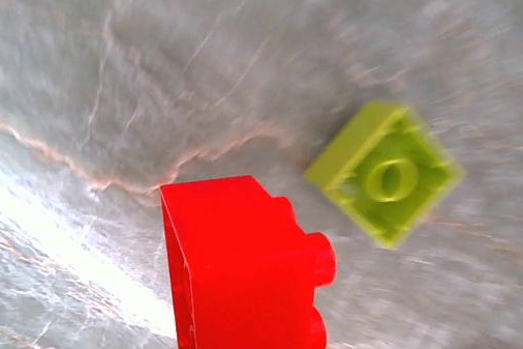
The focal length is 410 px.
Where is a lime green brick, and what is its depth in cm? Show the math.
Position in the image: (383, 171)
Endpoints: (343, 129), (428, 210)
Size in pixels = √((428 - 343)² + (210 - 129)²) = 117 px
Actual size ≈ 3.6 cm
Depth = focal length × actual size / size in pixels = 410 × 3.6 / 117 = 12.6 cm
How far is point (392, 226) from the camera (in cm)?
12.9
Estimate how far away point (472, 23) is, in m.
0.13
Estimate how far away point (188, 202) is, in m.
0.08
